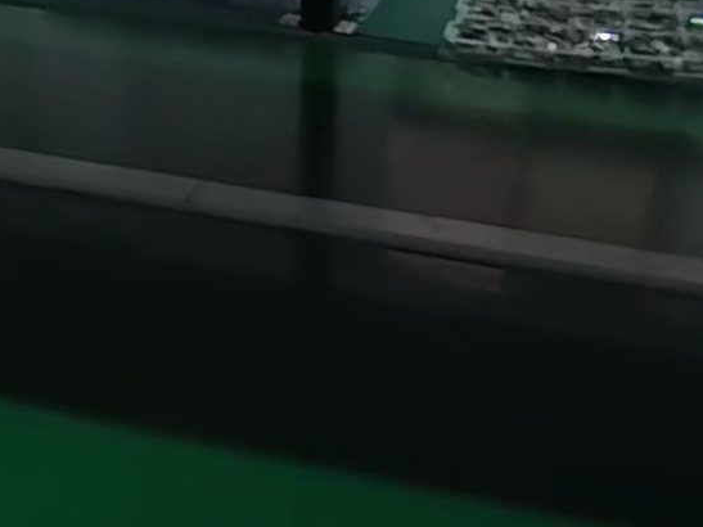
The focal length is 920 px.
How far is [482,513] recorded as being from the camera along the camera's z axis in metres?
1.455

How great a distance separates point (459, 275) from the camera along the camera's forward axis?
1522 millimetres

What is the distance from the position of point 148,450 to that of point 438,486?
94.5 centimetres

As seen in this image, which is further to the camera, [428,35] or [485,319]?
[485,319]

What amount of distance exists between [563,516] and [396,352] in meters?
0.390

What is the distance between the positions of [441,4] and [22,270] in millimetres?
662

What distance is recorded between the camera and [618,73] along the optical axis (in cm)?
114.0

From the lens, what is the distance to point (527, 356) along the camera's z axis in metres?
1.487

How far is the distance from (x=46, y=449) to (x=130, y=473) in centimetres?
5.9

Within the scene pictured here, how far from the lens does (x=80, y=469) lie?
64.4 cm

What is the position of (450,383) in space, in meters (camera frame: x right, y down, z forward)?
(0.167, 0.201, 1.557)

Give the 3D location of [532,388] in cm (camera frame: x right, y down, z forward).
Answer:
(29.0, 20.0, 147.9)

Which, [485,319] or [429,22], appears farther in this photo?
[485,319]

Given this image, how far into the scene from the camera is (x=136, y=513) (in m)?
0.650

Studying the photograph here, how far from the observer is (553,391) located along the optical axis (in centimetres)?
145.8

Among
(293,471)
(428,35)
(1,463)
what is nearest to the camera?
(1,463)

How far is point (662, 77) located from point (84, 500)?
82.9 centimetres

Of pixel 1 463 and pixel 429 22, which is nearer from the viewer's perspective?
pixel 1 463

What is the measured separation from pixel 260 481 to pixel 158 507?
74 millimetres

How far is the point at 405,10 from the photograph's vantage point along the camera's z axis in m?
1.267

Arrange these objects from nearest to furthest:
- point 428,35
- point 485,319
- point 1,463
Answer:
point 1,463 < point 428,35 < point 485,319

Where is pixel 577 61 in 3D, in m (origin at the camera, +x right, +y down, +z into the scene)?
(0.280, -0.251, 1.132)

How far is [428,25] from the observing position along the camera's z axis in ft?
3.983
